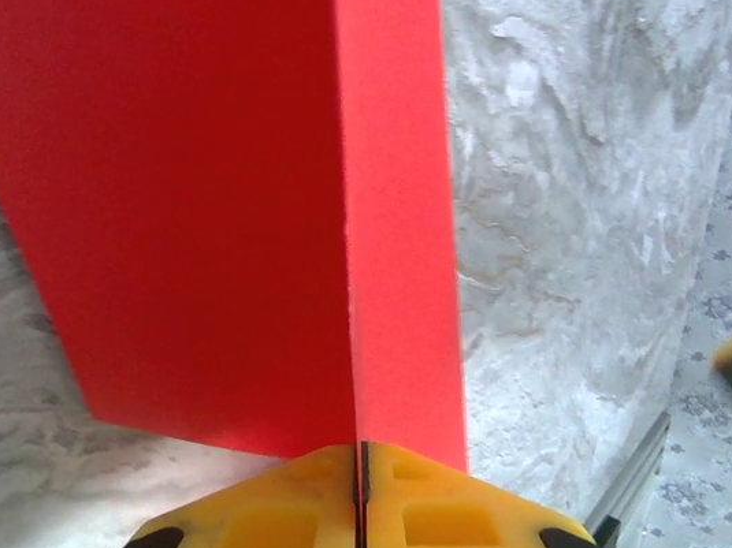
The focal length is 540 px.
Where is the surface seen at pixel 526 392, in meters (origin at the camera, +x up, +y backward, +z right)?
(-0.053, -0.242, 0.072)

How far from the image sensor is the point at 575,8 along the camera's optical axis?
0.196 metres

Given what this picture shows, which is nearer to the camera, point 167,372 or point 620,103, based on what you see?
point 167,372

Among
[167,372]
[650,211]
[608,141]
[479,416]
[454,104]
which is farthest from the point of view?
[650,211]

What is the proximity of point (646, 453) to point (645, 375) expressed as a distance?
0.149 meters

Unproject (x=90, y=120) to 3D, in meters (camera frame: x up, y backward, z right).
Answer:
(0.018, -0.063, -0.033)

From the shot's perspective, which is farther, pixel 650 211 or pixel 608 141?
pixel 650 211

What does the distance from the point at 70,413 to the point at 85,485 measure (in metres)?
0.014

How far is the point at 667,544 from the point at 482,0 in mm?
721

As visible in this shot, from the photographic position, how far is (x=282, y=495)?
70 mm

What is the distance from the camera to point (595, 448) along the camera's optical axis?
1.218 feet

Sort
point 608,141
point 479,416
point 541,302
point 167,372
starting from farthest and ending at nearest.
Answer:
point 608,141 > point 541,302 > point 479,416 > point 167,372

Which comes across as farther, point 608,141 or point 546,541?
point 608,141

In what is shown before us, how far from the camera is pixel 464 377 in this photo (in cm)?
19.0

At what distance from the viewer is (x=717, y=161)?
1.645 ft

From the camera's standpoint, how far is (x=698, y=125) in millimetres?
402

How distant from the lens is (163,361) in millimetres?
79

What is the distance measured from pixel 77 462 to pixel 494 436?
0.571 ft

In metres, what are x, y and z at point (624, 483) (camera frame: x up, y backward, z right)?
(-0.188, -0.485, 0.232)

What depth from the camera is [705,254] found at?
578mm

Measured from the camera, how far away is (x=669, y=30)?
0.966 ft

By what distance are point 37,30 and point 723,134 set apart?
0.575 m

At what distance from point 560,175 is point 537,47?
57mm
